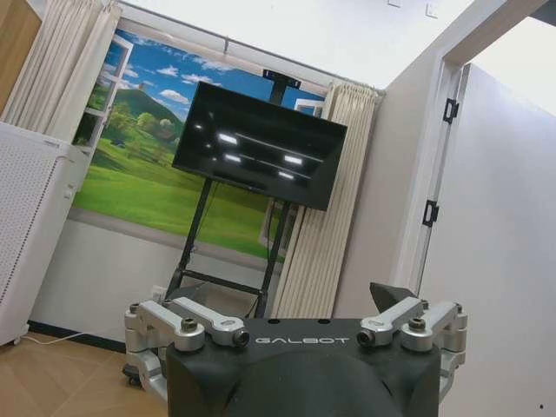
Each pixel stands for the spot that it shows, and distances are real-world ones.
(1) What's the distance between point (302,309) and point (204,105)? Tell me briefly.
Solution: Just about 1.37 m.
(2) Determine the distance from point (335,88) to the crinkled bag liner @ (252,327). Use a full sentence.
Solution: I can't find the crinkled bag liner in this picture.
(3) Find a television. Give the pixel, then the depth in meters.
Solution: (259,158), 2.03 m
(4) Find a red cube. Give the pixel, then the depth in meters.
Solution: I don't see any red cube in this image.
